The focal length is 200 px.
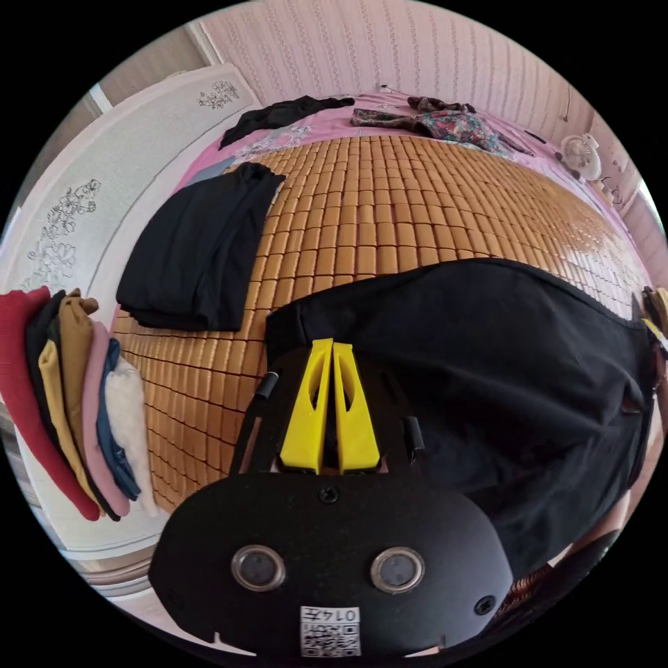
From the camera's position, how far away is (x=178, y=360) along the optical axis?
225 millimetres

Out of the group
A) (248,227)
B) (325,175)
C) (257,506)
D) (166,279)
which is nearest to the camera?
(257,506)

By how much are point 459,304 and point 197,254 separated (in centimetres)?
28.4

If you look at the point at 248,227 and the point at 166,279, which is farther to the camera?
the point at 248,227

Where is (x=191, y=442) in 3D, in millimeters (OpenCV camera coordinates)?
(-187, 131, 191)

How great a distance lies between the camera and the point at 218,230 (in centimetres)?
17.7

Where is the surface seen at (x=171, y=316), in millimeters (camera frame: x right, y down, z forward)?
(-193, -28, 179)

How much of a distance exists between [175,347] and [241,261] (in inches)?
6.50

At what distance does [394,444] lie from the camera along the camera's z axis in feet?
0.211

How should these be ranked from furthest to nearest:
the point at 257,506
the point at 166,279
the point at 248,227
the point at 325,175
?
the point at 325,175
the point at 248,227
the point at 166,279
the point at 257,506

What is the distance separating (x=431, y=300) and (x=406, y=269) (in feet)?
0.146

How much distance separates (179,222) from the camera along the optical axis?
19.4cm

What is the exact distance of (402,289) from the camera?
191 millimetres

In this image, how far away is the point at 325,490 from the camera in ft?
0.154

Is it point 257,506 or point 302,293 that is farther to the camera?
point 302,293

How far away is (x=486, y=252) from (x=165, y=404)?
48.4 centimetres

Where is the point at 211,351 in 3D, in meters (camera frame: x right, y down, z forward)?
(-0.157, 0.013, 0.215)

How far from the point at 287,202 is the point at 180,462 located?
0.423 meters

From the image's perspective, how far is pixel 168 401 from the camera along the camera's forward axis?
0.213m

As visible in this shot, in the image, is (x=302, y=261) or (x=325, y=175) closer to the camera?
(x=302, y=261)

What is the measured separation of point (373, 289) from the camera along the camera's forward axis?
0.652ft

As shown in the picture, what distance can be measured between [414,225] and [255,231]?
0.210m

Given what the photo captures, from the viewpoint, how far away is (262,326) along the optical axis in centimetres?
21.1
